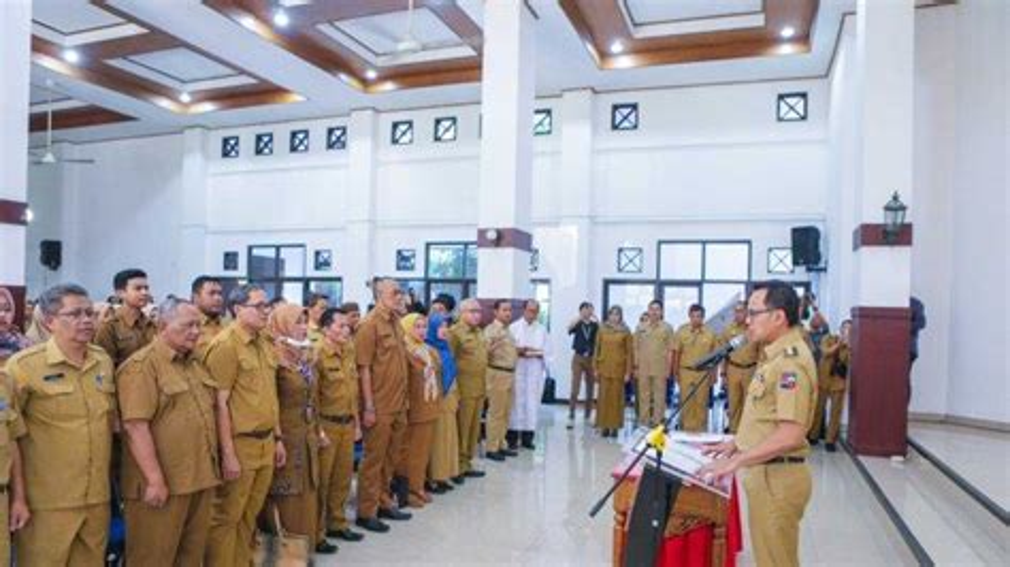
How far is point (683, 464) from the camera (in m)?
2.656
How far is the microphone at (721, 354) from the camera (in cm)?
272.7
